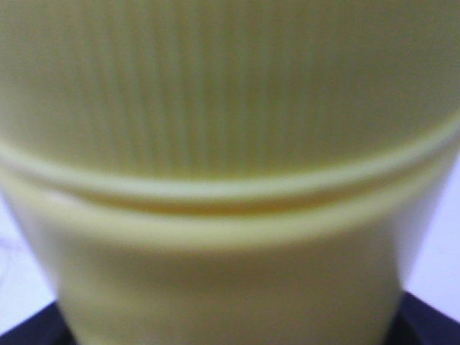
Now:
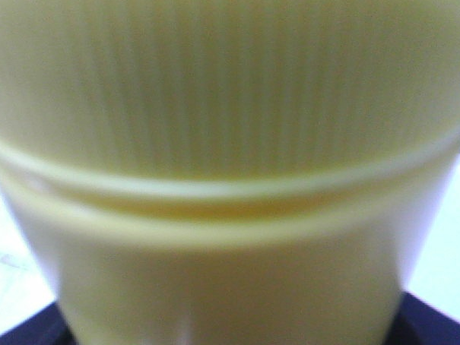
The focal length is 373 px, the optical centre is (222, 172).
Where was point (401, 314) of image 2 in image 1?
on the gripper
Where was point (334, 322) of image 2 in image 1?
on the gripper
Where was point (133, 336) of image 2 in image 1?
on the gripper
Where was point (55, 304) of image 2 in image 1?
on the gripper
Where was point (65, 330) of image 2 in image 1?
on the gripper
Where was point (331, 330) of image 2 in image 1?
on the gripper
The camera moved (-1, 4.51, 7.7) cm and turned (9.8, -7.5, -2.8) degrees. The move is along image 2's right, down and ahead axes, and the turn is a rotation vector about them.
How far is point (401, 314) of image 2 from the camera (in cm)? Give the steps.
Match in image 1: it moves with the camera, so can't triangulate
Depth by eye: about 8.3 cm
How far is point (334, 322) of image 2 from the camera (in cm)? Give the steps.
Match in image 1: it moves with the camera, so can't triangulate
Depth by eye: about 7.3 cm
